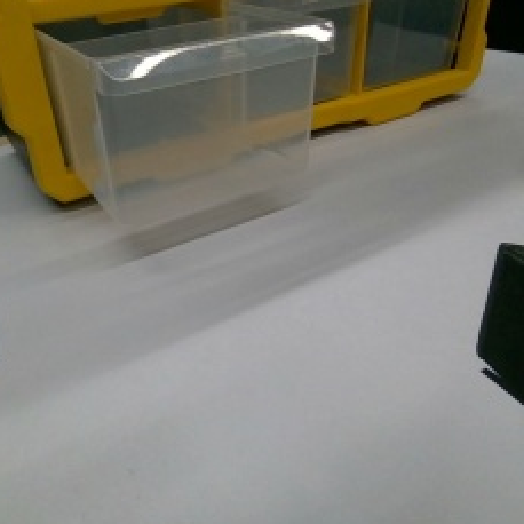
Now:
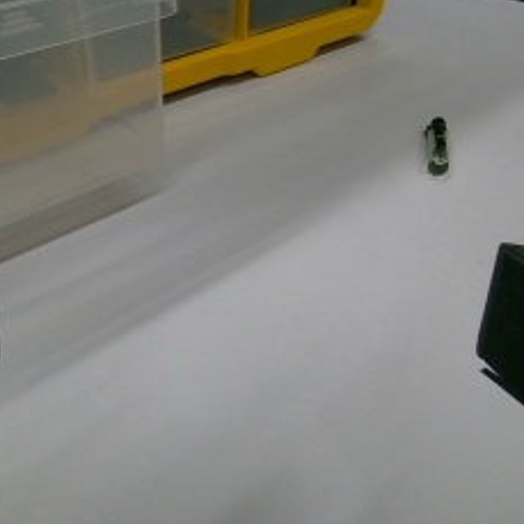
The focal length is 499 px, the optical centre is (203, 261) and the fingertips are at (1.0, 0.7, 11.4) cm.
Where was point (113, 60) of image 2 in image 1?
[268, 96]
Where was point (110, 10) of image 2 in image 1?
[289, 47]
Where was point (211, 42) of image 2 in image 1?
[329, 95]
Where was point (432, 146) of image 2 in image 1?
out of view
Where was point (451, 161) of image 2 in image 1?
out of view
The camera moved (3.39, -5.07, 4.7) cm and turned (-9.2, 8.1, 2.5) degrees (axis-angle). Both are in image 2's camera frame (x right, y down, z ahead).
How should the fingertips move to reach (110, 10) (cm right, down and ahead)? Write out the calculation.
Match in image 1: (289, 47)
Lens distortion: small
Without the rotation = (289, 47) rotated by (9.2, -8.1, -2.5) degrees = (210, -54)
Parallax in x = 210 − 110 = 100 px
Pixels from centre = 210 − 203 = 7 px
Depth = (focal length × move right − pixels from centre × move ahead) / parallax = (499 × 3.39 − 7 × 4.7) / 100 = (1691.61 − 32.9) / 100 = 1658.71 / 100 = 16.6 cm
Right of the camera = (x − centre x) × depth / focal length = (110 − 203) × 16.6 / 499 = -3.1 cm
Down from the camera = (y − centre y) × depth / focal length = (10 − 261) × 16.6 / 499 = -8.3 cm
Offset = (right, down, depth) − fingertips = (-3.1, -8.3, 16.6) − (1.0, 0.7, 11.4) = (-4.1, -9.0, 5.2) cm
Between the fingers? no
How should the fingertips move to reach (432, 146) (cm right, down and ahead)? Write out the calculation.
Match in image 1: out of view, so can't triangulate
Depth by eye ≈ 27.0 cm
Right of the camera = (x − centre x) × depth / focal length = (432 − 203) × 27.0 / 499 = 12.4 cm
Down from the camera = (y − centre y) × depth / focal length = (146 − 261) × 27.0 / 499 = -6.2 cm
Offset = (right, down, depth) − fingertips = (12.4, -6.2, 27.0) − (1.0, 0.7, 11.4) = (11.4, -6.9, 15.6) cm
Between the fingers? no
